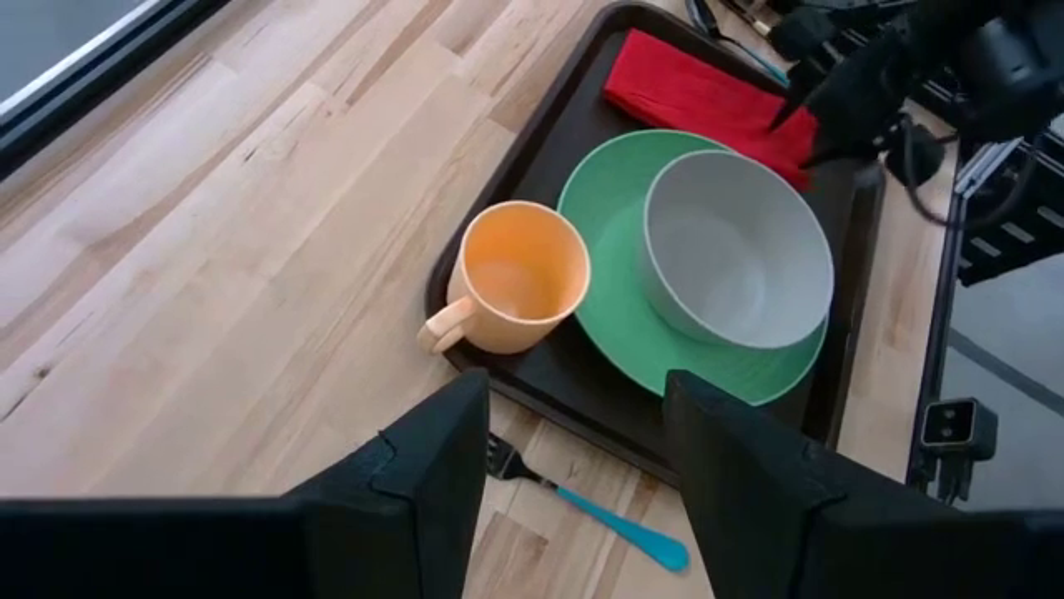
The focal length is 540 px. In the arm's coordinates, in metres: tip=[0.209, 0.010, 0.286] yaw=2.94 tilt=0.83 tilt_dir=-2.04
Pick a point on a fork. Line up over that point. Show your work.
Fork: at (507, 468)
Spot straight below the gripper: (433, 510)
Error right in the image ≈ 0.050 m
Error up in the image ≈ 0.029 m
Image right, in the arm's axes = (cos(yaw), sin(yaw)) = (cos(2.94), sin(2.94)) = (-0.980, 0.200)
Image up, in the arm's axes = (-sin(yaw), cos(yaw)) = (-0.200, -0.980)
Move = error right · image right + error up · image up = 0.050 · (-0.980, 0.200) + 0.029 · (-0.200, -0.980) = (-0.055, -0.018) m
New position = tip + move = (0.209, 0.010) + (-0.055, -0.018) = (0.154, -0.008) m
Length of the move = √((-0.055)² + (-0.018)²) = 0.058 m
Already lined up (within 0.02 m)? 0.058 ≥ 0.02, so no
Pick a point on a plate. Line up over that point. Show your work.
Plate: at (644, 346)
Spot straight below the gripper: (433, 510)
Error right in the image ≈ 0.162 m
Error up in the image ≈ 0.129 m
Image right, in the arm's axes = (cos(yaw), sin(yaw)) = (cos(2.94), sin(2.94)) = (-0.980, 0.200)
Image up, in the arm's axes = (-sin(yaw), cos(yaw)) = (-0.200, -0.980)
Move = error right · image right + error up · image up = 0.162 · (-0.980, 0.200) + 0.129 · (-0.200, -0.980) = (-0.185, -0.094) m
New position = tip + move = (0.209, 0.010) + (-0.185, -0.094) = (0.024, -0.084) m
Length of the move = √((-0.185)² + (-0.094)²) = 0.208 m
Already lined up (within 0.02 m)? 0.208 ≥ 0.02, so no
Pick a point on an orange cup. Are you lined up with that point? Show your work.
Orange cup: at (522, 265)
Spot straight below the gripper: (433, 510)
Error right in the image ≈ 0.053 m
Error up in the image ≈ 0.177 m
Image right, in the arm's axes = (cos(yaw), sin(yaw)) = (cos(2.94), sin(2.94)) = (-0.980, 0.200)
Image up, in the arm's axes = (-sin(yaw), cos(yaw)) = (-0.200, -0.980)
Move = error right · image right + error up · image up = 0.053 · (-0.980, 0.200) + 0.177 · (-0.200, -0.980) = (-0.087, -0.163) m
New position = tip + move = (0.209, 0.010) + (-0.087, -0.163) = (0.122, -0.153) m
Length of the move = √((-0.087)² + (-0.163)²) = 0.185 m
Lined up (within 0.02 m)? 0.185 ≥ 0.02, so no
